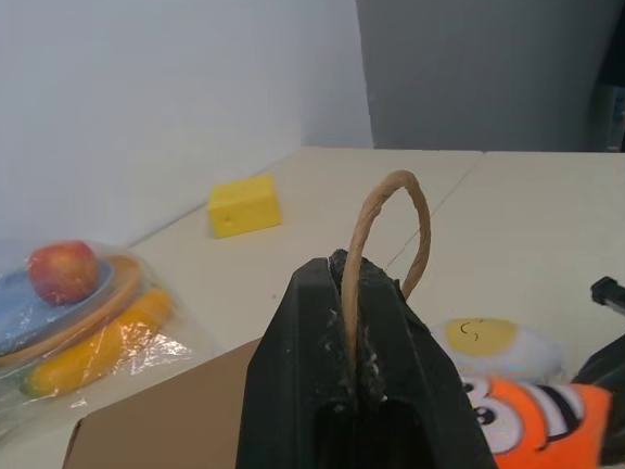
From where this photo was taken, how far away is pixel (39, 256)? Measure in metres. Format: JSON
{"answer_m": 0.46}

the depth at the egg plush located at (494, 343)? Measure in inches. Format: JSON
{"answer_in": 11}

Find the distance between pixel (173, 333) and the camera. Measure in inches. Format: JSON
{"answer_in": 17}

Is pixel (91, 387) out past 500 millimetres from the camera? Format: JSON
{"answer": false}

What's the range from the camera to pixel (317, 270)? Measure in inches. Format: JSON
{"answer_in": 3}

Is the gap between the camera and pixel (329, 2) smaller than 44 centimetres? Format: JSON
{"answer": false}

